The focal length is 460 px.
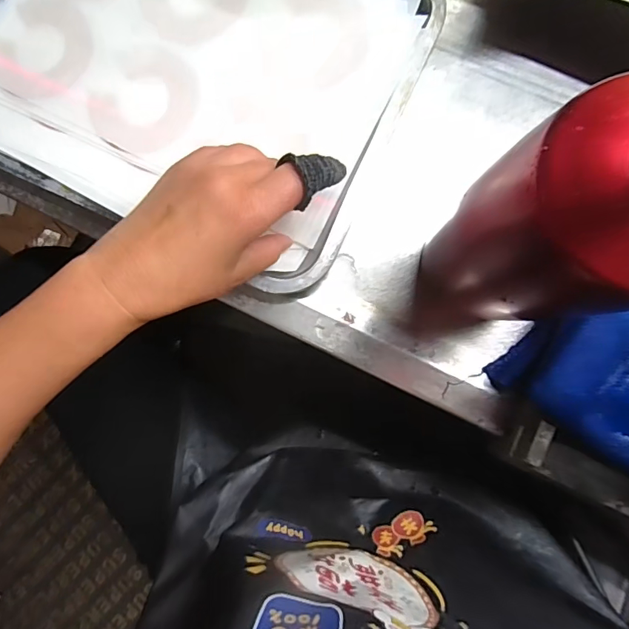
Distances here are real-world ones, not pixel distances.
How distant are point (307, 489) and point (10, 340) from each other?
22.9cm

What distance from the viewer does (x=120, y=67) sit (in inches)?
12.80

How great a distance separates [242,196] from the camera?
24.1 cm

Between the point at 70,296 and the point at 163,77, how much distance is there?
0.202m

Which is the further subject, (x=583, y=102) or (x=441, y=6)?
(x=441, y=6)

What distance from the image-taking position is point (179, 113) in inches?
12.82

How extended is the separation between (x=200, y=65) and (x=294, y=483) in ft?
1.064

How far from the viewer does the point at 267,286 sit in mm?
308

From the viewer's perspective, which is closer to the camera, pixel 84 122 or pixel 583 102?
pixel 583 102

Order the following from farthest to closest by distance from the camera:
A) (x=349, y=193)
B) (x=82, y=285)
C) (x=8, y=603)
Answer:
(x=8, y=603), (x=349, y=193), (x=82, y=285)

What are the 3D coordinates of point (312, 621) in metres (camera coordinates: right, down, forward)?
(-0.003, 0.134, 0.210)

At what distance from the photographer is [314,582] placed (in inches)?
9.58

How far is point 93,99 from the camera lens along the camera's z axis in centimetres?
32.3

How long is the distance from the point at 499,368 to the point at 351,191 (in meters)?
0.153

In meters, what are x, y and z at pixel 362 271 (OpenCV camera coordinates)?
(0.032, -0.032, 0.327)

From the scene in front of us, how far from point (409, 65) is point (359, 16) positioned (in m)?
0.057

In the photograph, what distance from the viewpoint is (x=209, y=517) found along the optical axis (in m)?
0.374

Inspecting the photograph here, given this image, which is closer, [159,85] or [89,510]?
[159,85]

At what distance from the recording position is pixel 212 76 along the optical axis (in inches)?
12.93

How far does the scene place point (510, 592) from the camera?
0.272m

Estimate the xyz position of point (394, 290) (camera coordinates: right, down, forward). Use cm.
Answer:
(5.3, -1.8, 32.8)

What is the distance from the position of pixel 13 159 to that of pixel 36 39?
104mm

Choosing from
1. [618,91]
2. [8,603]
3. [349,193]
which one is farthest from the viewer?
[8,603]
